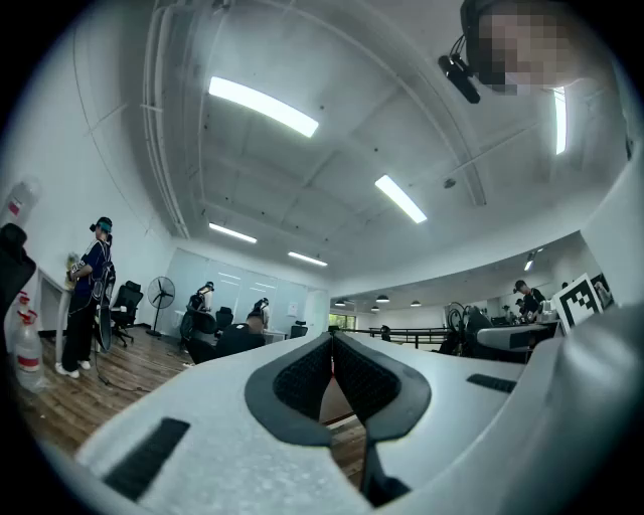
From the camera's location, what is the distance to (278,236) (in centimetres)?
471.1

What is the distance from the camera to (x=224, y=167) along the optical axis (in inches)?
101.67

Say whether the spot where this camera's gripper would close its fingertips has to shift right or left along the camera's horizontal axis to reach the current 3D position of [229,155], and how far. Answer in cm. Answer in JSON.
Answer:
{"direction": "left", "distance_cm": 187.3}

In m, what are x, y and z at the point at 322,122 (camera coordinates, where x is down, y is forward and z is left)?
(-1.999, 1.792, 0.069)

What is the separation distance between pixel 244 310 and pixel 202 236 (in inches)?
99.35

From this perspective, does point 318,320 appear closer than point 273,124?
No

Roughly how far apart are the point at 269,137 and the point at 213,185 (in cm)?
203.1

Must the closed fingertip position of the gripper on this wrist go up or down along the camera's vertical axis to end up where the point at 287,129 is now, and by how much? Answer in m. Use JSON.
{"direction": "up", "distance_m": 2.117}

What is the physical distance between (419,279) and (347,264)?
104.44 inches

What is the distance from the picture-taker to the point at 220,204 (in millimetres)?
3370

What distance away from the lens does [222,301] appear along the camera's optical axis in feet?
11.99

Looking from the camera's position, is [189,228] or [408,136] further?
[189,228]

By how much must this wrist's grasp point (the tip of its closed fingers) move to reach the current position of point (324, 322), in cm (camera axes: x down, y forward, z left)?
(221.7, 501.8, 10.1)

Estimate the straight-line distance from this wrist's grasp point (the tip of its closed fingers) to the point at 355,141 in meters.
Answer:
2.72

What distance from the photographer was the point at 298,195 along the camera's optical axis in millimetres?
3135

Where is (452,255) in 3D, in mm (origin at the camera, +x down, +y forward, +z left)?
(-47, 2722, -2675)

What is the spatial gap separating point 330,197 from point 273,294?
326.9cm

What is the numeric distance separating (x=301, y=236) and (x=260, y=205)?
145.2 centimetres

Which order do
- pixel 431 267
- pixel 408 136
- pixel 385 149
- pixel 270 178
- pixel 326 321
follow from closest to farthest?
pixel 408 136, pixel 385 149, pixel 270 178, pixel 431 267, pixel 326 321

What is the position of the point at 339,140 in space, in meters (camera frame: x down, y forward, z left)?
(-1.856, 2.036, -0.195)

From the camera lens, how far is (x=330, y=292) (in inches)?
222.43

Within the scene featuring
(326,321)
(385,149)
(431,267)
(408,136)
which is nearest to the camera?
(408,136)

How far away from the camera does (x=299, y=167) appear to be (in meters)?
2.67

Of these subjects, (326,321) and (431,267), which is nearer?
(431,267)

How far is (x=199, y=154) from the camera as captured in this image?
156.9cm

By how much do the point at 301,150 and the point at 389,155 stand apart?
151.7cm

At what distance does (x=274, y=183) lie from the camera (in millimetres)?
2822
